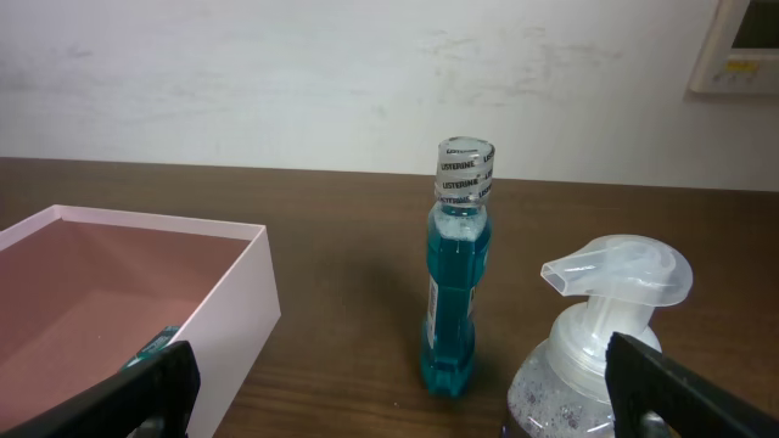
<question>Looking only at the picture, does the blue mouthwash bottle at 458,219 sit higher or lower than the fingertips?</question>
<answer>The blue mouthwash bottle at 458,219 is higher in the picture.</answer>
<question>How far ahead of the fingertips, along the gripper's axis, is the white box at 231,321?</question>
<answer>About 0.138 m along the axis.</answer>
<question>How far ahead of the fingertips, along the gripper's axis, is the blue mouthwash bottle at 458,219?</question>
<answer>About 0.125 m along the axis.</answer>
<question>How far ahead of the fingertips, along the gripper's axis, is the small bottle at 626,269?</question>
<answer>About 0.047 m along the axis.</answer>
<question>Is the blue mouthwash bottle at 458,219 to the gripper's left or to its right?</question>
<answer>right</answer>
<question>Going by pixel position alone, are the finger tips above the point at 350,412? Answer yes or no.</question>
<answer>Yes.</answer>
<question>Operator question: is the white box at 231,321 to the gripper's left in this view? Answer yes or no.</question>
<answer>yes</answer>
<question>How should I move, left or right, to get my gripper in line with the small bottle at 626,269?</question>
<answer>My answer: right.</answer>
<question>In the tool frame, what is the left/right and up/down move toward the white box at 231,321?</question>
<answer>It's 0.104 m to the left and 0.101 m down in the gripper's frame.</answer>
